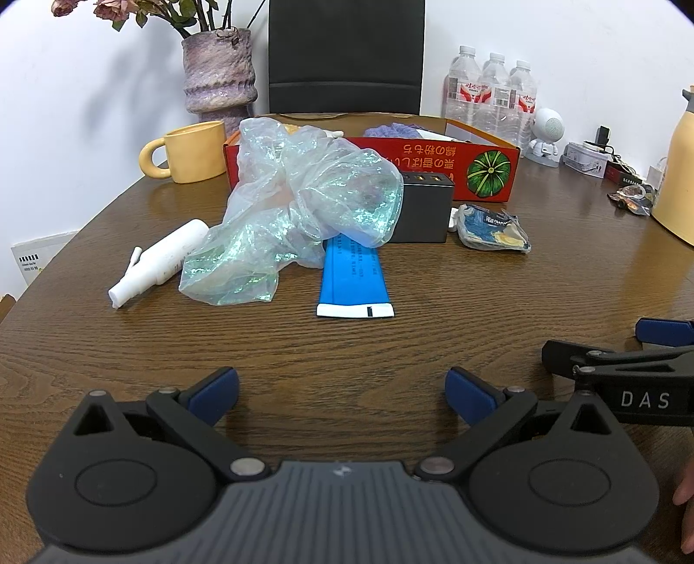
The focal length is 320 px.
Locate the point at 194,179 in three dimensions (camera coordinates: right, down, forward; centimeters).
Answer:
(-21.1, -15.8, 40.4)

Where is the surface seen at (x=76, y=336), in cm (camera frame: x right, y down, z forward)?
(-19.1, 3.1, 17.2)

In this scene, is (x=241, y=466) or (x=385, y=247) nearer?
(x=241, y=466)

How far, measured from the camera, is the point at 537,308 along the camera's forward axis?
7.84 inches

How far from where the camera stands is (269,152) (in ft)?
0.665

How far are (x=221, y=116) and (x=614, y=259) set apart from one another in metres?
0.601

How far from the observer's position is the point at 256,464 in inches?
2.38

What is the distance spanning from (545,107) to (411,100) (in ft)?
1.253

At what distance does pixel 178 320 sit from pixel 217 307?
2.8cm

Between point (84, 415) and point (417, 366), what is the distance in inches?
5.86

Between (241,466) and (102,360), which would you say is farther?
(102,360)

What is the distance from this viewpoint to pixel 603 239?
0.975 feet

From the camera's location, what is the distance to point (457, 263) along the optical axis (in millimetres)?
242

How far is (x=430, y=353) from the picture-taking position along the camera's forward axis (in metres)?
0.171

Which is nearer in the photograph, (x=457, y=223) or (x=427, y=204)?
(x=427, y=204)

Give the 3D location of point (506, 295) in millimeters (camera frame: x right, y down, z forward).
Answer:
(115, 2, 210)

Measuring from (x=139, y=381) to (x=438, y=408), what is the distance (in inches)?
6.22

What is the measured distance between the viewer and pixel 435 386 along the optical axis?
0.502 ft

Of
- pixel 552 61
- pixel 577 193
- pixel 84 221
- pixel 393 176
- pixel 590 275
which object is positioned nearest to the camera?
pixel 393 176

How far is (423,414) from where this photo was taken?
0.141 metres

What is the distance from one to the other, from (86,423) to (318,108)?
0.525 m

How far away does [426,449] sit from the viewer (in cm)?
12.6

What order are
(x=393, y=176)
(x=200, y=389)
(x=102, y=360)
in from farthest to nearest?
(x=393, y=176), (x=102, y=360), (x=200, y=389)
